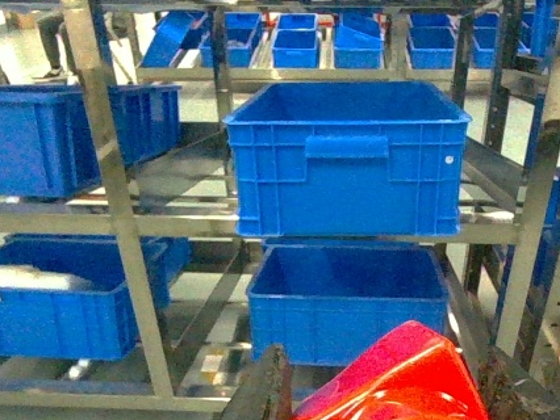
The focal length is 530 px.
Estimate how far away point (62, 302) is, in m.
1.107
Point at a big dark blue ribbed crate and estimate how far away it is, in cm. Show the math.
Pixel: (358, 156)
Edges: (236, 159), (461, 158)
Span in the image = sqrt((461 - 236)**2 + (159 - 158)**2) = 225 px
Real span ~ 29.9 cm
Distance = focal length * real span / span in the image = 530 * 29.9 / 225 = 70.4 cm
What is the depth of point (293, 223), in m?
0.737
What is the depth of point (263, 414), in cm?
7.4
